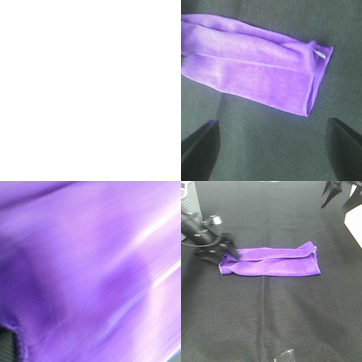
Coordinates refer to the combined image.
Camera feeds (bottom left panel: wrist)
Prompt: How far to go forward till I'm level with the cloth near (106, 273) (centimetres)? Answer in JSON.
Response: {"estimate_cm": 1.9}

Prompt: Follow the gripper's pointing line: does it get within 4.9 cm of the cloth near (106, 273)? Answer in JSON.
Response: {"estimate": true}

